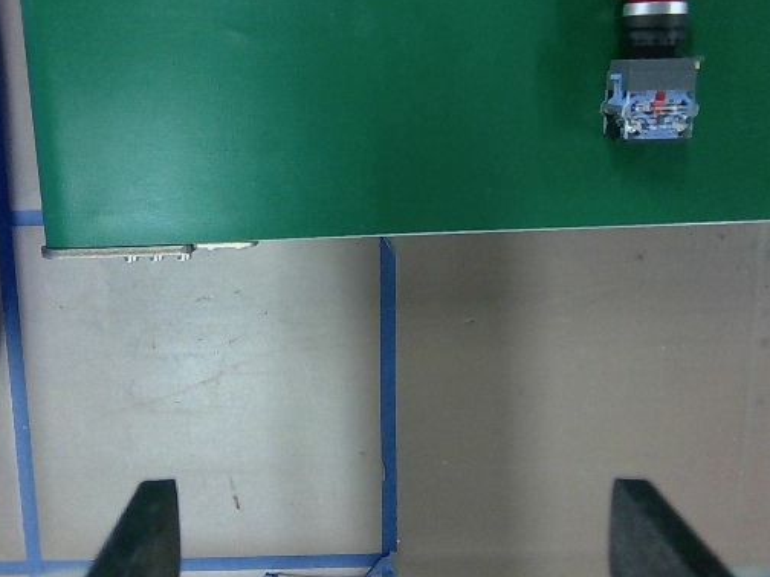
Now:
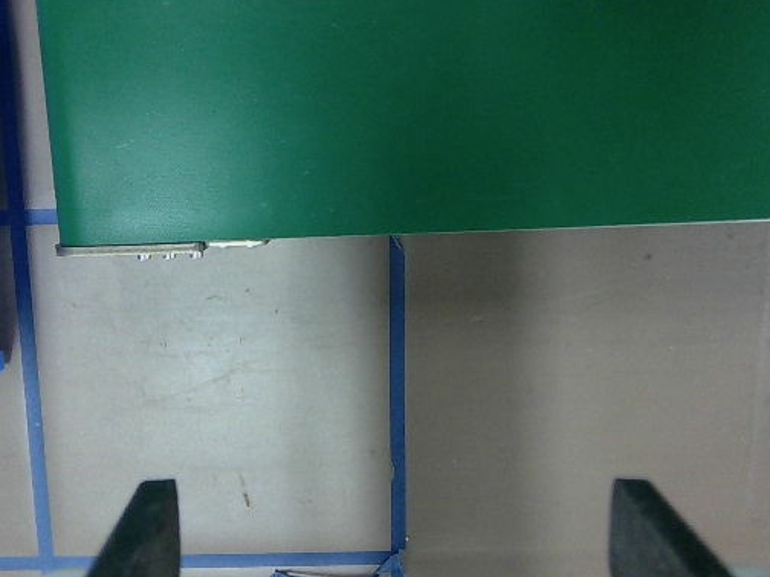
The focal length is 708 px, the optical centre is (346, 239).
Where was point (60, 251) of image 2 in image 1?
[46, 252]
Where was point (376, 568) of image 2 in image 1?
[367, 570]
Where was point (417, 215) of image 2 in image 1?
[407, 216]
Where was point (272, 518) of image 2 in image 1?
[262, 521]
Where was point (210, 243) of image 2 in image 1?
[198, 245]
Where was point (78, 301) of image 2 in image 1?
[65, 303]
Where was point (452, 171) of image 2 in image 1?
[443, 172]
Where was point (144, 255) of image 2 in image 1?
[131, 257]
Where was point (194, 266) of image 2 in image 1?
[182, 268]
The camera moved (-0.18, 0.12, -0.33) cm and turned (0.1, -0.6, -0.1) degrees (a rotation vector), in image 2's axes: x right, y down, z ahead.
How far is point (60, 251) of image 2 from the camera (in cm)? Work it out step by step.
Same point in image 1: (46, 252)
Lens distortion: small
Corrected for the turn = (46, 252) rotated by (-0.1, 0.6, 0.1) degrees = (55, 253)
Shift in x = 55 − 60 = -5 px, too small to triangulate
Depth ≈ 37.8 cm
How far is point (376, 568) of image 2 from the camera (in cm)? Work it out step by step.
Same point in image 1: (367, 570)
Lens distortion: small
Corrected for the turn = (367, 570) rotated by (-0.1, 0.6, 0.1) degrees = (374, 572)
Shift in y = 572 − 568 = 4 px, too small to triangulate
Depth ≈ 48.0 cm
